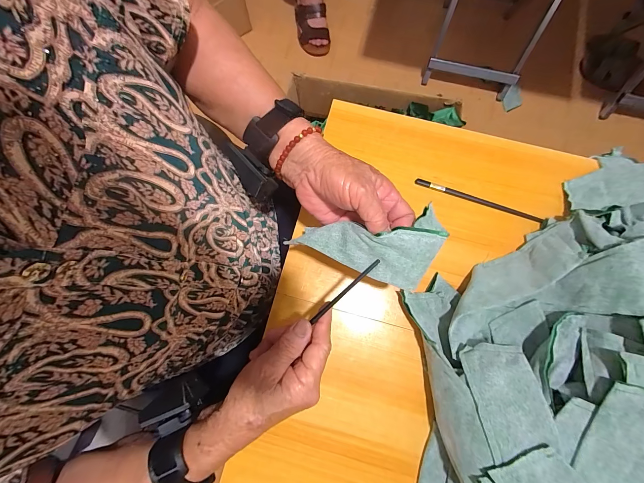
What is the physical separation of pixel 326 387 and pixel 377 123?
0.37 meters

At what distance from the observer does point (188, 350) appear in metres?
0.29

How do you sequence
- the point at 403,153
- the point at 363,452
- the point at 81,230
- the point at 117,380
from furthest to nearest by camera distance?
the point at 403,153 → the point at 363,452 → the point at 117,380 → the point at 81,230

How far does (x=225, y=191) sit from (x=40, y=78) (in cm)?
14.2

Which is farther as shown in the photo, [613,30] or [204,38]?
[613,30]

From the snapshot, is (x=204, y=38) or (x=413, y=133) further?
(x=413, y=133)

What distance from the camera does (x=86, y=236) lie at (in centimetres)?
17.7

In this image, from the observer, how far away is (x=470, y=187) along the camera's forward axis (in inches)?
15.63

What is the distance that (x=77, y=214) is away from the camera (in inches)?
6.65

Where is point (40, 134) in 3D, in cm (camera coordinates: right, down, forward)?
(-14.3, -5.5, 14.5)

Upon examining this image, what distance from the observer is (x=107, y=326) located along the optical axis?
0.20 m

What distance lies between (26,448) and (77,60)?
0.25 metres

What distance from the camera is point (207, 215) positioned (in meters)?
0.25

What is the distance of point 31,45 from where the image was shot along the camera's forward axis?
0.14 meters

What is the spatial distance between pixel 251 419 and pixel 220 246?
0.532 ft

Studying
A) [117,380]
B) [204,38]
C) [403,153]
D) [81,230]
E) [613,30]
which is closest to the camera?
[81,230]

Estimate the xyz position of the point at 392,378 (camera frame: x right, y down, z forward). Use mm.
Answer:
(88, 171, 355)

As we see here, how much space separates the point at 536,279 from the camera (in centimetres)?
33.8

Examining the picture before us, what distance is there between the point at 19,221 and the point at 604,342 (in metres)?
0.48

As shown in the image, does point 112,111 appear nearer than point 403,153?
Yes

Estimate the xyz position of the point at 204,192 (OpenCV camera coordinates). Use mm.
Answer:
(-102, -42, 246)

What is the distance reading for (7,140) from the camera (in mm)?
138

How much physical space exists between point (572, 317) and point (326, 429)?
0.31m
